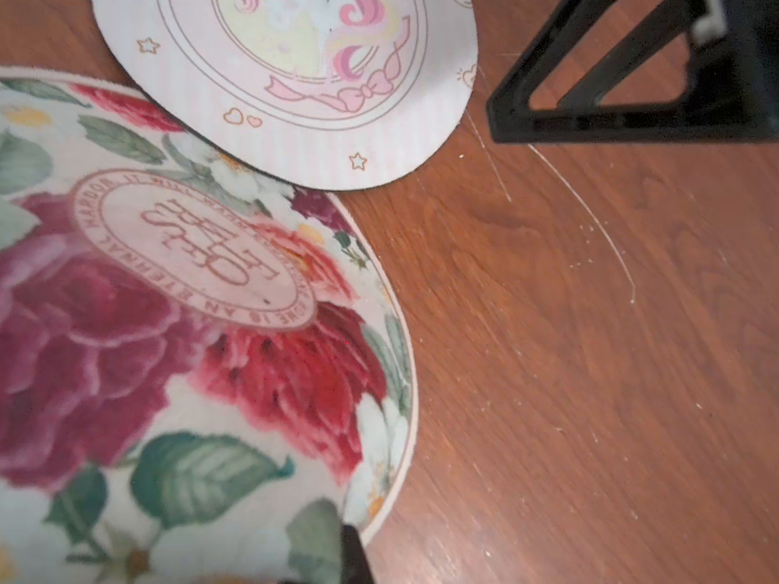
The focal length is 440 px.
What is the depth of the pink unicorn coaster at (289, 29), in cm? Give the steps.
Real span ≈ 17.7 cm
Edge pixels: (102, 34), (477, 34)
Span in pixels = 477 - 102 = 375 px
Distance = focal length × real span / span in pixels = 440 × 17.7 / 375 = 20.8 cm
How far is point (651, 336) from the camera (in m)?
0.222
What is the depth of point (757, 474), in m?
0.224
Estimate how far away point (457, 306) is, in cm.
19.9
